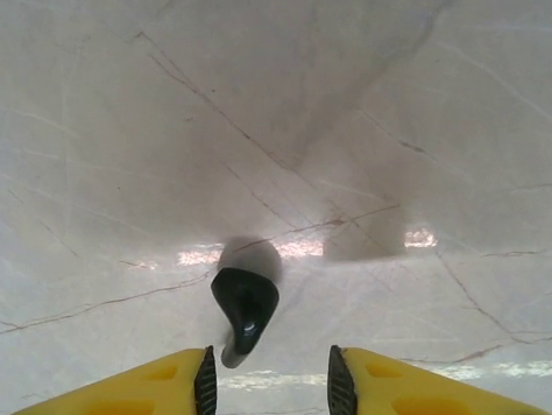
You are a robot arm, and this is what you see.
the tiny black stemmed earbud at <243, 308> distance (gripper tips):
0.02 metres
